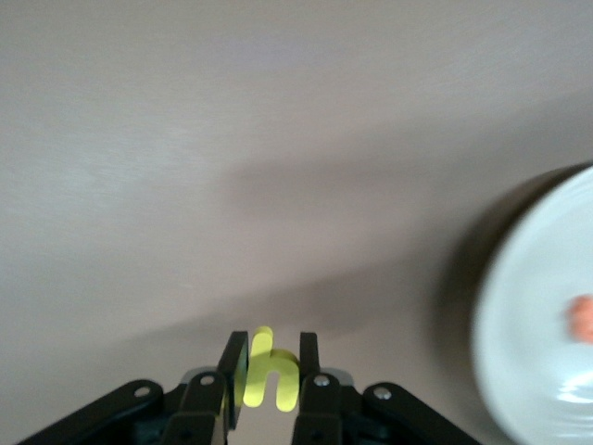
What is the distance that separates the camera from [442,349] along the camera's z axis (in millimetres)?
226

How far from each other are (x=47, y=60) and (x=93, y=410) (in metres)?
0.182

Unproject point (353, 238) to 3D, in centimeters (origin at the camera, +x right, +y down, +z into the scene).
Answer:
(3.2, 0.9, 21.3)

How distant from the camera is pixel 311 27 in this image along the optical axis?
0.192 m

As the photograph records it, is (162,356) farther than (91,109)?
Yes

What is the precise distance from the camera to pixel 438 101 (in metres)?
0.201

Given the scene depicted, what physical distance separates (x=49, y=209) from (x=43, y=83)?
6.9cm

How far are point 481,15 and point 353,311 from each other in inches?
7.17

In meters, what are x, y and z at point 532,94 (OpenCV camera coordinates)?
(0.133, -0.074, 0.203)

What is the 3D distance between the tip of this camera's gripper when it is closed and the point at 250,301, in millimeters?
57

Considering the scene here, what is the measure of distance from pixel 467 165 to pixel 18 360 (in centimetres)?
29.4

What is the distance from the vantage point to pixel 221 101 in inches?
7.75

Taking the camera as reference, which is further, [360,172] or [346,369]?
[346,369]

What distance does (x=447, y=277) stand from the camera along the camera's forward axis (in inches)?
8.59

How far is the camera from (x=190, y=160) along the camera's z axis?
0.201 meters

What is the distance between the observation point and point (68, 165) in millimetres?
199

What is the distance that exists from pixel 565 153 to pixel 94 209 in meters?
0.275

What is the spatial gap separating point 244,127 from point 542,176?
17.7 centimetres

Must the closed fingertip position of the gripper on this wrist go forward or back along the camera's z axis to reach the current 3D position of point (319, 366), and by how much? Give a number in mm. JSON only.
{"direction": "back", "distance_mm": 34}

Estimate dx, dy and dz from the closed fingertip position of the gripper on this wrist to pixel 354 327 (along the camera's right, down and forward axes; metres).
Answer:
(0.045, 0.005, 0.058)

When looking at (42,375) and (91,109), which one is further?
(42,375)

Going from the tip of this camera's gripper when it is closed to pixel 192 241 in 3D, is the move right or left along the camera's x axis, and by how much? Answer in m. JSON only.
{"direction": "left", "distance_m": 0.051}

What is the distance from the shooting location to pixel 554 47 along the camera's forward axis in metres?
0.199

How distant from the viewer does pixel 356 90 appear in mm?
199

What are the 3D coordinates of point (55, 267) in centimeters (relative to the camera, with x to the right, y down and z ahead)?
(-14.3, 2.6, 20.9)
